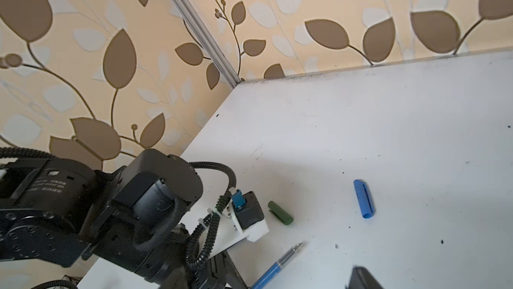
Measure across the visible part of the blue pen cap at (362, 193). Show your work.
True size ≈ 5.5 cm
Opposite edges: (359, 180), (369, 217)
Apparent size = √((369 - 359)² + (217 - 180)²) = 38 px
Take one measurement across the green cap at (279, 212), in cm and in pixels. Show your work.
True size ≈ 5.1 cm
Opposite edges: (268, 204), (291, 222)
Apparent size = √((291 - 268)² + (222 - 204)²) = 29 px
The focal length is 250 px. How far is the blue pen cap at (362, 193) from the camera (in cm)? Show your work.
Distance = focal length × true size / apparent size = 250 × 5.5 / 38 = 36.2 cm
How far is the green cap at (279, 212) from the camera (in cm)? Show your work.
Distance = focal length × true size / apparent size = 250 × 5.1 / 29 = 44.0 cm
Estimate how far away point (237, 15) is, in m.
0.728
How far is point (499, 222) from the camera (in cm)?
27.2
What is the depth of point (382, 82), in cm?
51.8
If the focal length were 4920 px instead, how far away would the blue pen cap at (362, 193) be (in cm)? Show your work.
Distance = focal length × true size / apparent size = 4920 × 5.5 / 38 = 712.1 cm
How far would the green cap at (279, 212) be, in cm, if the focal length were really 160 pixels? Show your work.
Distance = focal length × true size / apparent size = 160 × 5.1 / 29 = 28.1 cm
